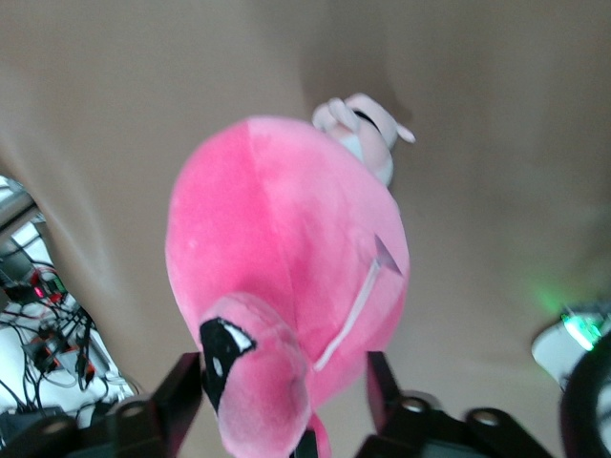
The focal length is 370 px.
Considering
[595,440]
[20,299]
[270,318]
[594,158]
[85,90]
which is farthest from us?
[20,299]

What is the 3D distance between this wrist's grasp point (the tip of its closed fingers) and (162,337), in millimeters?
715

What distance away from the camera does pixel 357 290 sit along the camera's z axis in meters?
0.16

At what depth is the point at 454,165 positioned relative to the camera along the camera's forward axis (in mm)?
607

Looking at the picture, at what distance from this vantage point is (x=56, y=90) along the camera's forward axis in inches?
20.41

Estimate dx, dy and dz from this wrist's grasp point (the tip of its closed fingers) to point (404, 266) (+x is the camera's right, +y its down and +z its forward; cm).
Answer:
(5.7, -4.2, 1.5)

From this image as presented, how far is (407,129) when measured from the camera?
0.55 meters

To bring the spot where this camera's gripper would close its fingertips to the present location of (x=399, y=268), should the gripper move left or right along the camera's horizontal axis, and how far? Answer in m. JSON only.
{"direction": "right", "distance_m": 0.054}

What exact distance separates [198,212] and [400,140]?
483 millimetres

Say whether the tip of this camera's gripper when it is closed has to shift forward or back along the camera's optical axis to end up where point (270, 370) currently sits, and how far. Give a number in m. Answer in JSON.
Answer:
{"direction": "back", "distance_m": 0.044}

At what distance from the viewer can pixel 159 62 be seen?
0.51 meters

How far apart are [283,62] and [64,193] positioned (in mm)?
413

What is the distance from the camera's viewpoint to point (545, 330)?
83.2cm

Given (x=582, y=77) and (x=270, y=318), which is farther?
(x=582, y=77)

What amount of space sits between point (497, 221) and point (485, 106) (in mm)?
220

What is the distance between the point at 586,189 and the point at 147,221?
2.518 feet

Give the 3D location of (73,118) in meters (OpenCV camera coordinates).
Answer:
(-0.346, -0.165, 0.541)

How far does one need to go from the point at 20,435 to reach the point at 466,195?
2.141 feet

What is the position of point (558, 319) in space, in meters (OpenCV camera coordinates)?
(0.555, 0.197, 0.813)

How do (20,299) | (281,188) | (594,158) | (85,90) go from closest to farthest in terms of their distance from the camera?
(281,188) → (85,90) → (594,158) → (20,299)

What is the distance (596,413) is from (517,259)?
1.413 feet

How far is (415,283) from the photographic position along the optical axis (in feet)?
2.43

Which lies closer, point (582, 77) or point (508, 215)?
point (582, 77)

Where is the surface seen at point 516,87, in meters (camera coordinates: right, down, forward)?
(0.309, -0.213, 0.544)

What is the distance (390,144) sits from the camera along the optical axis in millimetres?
528

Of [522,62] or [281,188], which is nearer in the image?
[281,188]

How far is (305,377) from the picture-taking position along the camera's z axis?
13.3 cm
